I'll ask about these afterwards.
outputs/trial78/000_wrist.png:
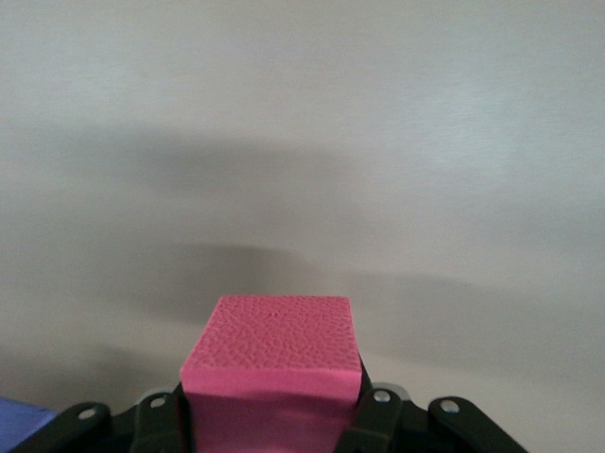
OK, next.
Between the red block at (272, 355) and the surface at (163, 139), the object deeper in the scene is the surface at (163, 139).
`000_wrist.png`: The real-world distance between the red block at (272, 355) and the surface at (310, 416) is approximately 0.9 in.
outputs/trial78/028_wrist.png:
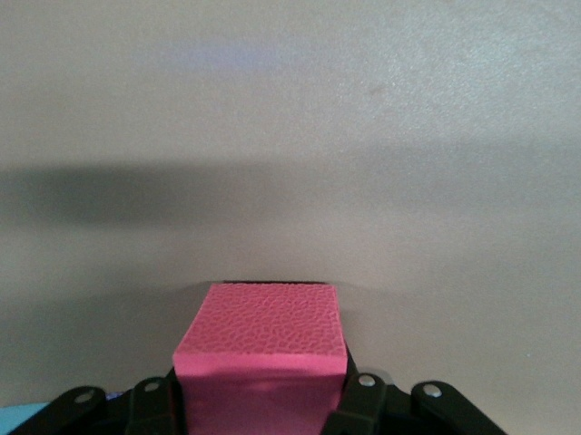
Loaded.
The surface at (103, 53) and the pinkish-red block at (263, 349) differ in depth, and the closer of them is the pinkish-red block at (263, 349).
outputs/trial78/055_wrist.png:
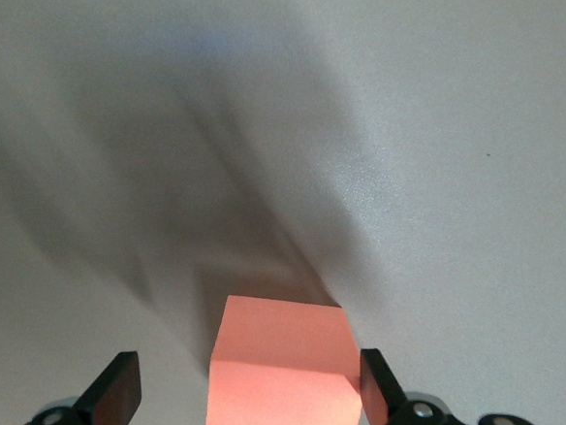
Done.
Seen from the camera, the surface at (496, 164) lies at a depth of 7.2 in.
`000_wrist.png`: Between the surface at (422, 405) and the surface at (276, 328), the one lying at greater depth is the surface at (422, 405).
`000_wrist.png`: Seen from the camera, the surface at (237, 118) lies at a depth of 10.0 in.
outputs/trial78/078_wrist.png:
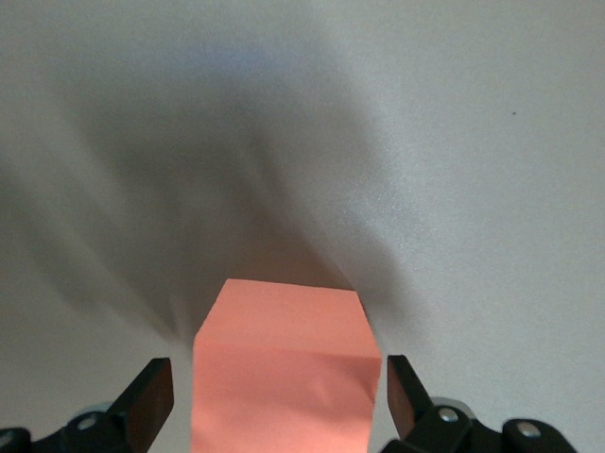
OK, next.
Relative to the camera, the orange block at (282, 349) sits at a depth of 4.5 in.
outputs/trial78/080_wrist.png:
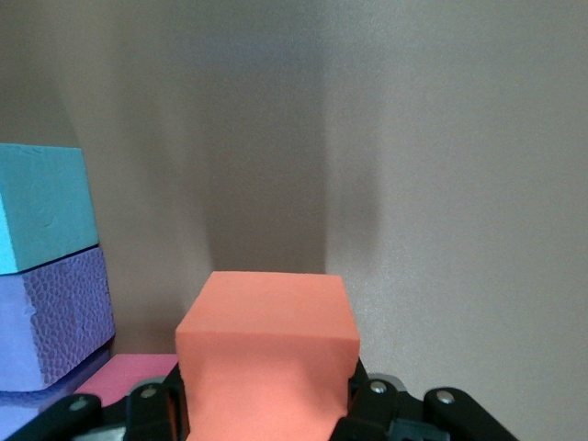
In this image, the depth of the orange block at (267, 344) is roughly 4.5 in.
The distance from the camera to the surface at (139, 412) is 4.0 in.
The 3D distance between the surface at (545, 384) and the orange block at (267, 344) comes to 7.6 in.
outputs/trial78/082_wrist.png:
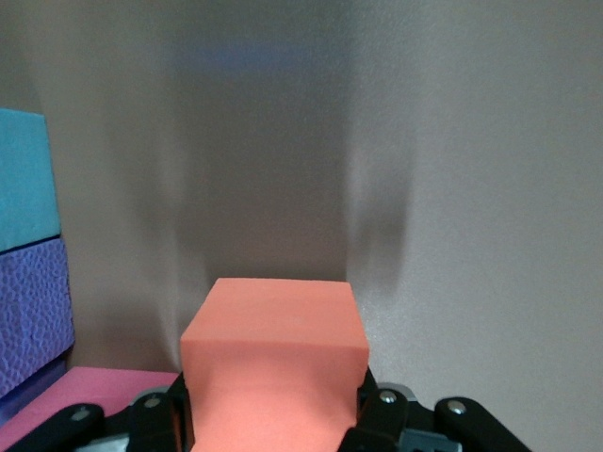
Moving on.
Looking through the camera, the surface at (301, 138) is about 6.8 in away.
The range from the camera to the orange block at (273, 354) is 4.5 in.
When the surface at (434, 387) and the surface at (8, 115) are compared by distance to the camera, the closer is the surface at (8, 115).
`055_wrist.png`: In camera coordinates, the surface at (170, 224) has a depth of 7.4 in.
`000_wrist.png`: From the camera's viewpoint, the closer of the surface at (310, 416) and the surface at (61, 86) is the surface at (310, 416).
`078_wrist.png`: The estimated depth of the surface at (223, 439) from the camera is 4.8 in.
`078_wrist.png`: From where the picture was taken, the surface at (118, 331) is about 7.1 in away.
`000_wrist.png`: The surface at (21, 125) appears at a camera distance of 10.5 in.
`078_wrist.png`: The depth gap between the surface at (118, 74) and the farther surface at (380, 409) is 1.4 in.
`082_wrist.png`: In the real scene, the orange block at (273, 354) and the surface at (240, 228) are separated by 3.2 in, point to point.
